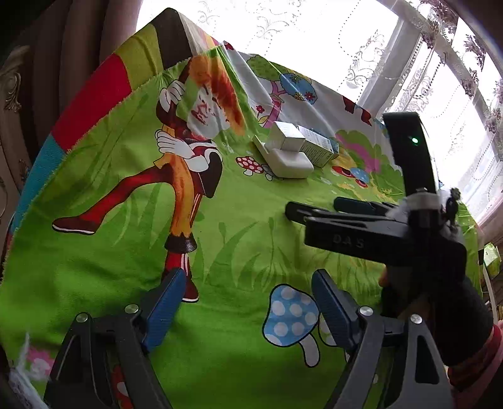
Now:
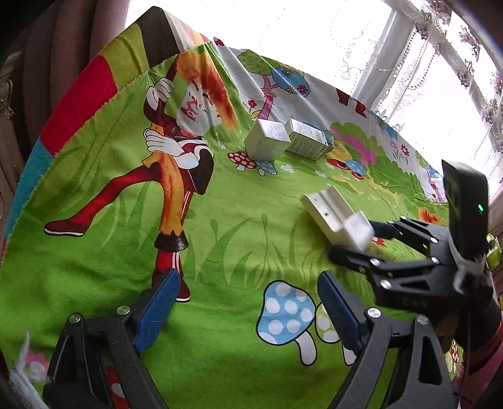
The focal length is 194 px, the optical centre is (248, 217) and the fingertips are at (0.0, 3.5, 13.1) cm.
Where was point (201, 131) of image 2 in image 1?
[210, 135]
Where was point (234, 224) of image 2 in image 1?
[241, 228]
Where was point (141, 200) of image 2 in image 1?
[152, 201]
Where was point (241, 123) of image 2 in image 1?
[249, 128]
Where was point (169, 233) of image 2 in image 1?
[179, 235]
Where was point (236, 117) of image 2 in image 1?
[245, 122]
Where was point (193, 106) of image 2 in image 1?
[203, 110]
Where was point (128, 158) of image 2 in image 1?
[140, 158]
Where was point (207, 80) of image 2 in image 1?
[217, 84]
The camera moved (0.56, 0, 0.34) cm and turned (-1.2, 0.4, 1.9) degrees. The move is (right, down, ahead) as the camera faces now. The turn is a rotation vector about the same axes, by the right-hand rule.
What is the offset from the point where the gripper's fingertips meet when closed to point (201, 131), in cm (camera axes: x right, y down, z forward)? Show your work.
Same point in image 1: (210, 135)
Lens distortion: small
Without the rotation = (210, 135) rotated by (1.2, -0.4, -1.9) degrees = (205, 131)
Disparity in x = 205 - 201 = 4 px, too small to triangulate
Estimated depth ≈ 19.9 cm
Right of the camera ≈ -5.3 cm
Down from the camera ≈ -9.7 cm
From the fingertips = (right, down, depth) - fingertips = (-5.3, -9.7, 19.9) - (0.0, 3.5, 13.1) = (-5.3, -13.2, 6.8) cm
If I closed now, would that point be between the fingertips? no
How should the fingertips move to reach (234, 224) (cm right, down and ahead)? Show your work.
Same point in image 1: (241, 228)
Lens distortion: small
Without the rotation = (241, 228) rotated by (1.2, -0.4, -1.9) degrees = (240, 224)
Disparity in x = 240 - 234 = 6 px, too small to triangulate
Estimated depth ≈ 16.4 cm
Right of the camera = (x - centre x) · depth / focal length = (234 - 248) · 16.4 / 194 = -1.2 cm
Down from the camera = (y - centre y) · depth / focal length = (224 - 217) · 16.4 / 194 = 0.6 cm
From the fingertips = (right, down, depth) - fingertips = (-1.2, 0.6, 16.4) - (0.0, 3.5, 13.1) = (-1.2, -2.9, 3.3) cm
If I closed now, would that point be between the fingertips? no
